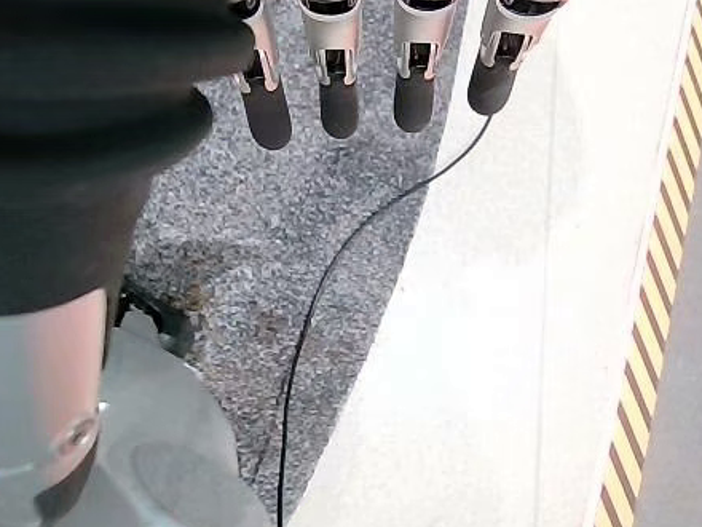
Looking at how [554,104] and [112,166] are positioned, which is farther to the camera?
[554,104]

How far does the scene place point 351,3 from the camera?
0.132 metres

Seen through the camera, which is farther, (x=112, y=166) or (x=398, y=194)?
(x=398, y=194)

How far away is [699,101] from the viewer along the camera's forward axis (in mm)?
919

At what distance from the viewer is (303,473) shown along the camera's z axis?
0.595 metres

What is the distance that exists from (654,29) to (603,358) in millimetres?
605

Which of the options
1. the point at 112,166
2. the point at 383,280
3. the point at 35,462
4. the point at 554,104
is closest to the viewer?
the point at 112,166

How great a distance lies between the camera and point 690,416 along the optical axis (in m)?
0.857

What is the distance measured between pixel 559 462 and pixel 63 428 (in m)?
0.802

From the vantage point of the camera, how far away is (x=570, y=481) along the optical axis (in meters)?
0.750

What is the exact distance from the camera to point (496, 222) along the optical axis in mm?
721

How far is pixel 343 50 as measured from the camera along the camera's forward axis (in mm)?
146

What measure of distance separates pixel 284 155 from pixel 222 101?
0.091 m

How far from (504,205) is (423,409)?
312mm

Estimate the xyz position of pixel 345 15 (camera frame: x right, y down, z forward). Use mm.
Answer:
(-1, -67, 133)

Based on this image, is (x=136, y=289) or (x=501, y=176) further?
(x=501, y=176)

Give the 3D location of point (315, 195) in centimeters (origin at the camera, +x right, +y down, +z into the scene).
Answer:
(-4.2, -8.2, 60.9)

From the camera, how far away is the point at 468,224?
2.299ft

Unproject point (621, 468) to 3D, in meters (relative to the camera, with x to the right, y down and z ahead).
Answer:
(0.425, 0.321, 0.792)

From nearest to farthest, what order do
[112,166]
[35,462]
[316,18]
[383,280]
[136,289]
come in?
1. [112,166]
2. [35,462]
3. [316,18]
4. [136,289]
5. [383,280]

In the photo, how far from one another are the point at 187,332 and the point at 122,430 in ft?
0.984

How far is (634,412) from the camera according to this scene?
80.7 centimetres

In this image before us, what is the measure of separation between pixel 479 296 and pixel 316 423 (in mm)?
280
